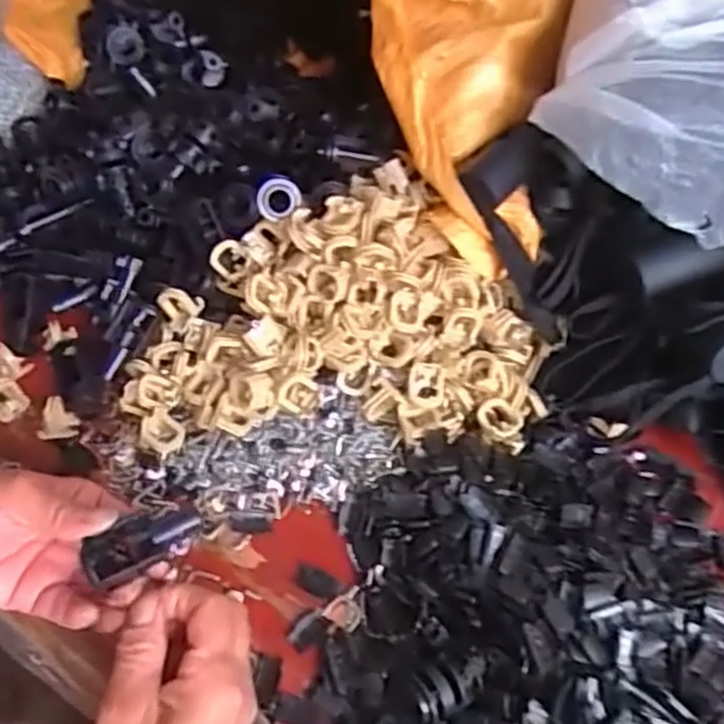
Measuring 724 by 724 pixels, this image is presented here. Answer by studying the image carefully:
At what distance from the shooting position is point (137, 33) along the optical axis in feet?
1.913

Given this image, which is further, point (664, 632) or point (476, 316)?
point (476, 316)

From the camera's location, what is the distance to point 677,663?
0.380 meters

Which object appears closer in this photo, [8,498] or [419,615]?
[8,498]

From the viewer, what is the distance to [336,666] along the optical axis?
1.237 feet

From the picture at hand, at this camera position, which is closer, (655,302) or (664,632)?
(664,632)

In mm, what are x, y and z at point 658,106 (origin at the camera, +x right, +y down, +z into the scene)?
(155, -134, 383)

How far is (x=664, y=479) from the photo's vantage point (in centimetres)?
45.5

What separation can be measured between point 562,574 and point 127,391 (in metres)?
0.272

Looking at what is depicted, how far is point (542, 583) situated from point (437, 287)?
0.609 feet

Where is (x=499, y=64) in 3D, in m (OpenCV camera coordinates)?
(0.088, -0.190, 0.467)

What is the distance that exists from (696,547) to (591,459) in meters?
0.079

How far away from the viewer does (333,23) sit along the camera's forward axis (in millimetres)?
694

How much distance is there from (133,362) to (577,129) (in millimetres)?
294

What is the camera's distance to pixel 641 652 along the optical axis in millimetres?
371

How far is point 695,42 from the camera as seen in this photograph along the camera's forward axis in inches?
14.98

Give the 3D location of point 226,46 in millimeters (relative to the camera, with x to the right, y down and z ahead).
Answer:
(-115, -269, 624)

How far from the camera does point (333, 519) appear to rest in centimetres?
42.5

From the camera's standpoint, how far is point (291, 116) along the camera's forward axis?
55.9 cm

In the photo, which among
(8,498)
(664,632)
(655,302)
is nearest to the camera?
(8,498)

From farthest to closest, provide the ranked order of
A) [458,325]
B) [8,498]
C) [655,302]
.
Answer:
[458,325]
[655,302]
[8,498]

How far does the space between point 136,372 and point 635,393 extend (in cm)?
30.0

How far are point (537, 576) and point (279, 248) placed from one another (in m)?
0.252
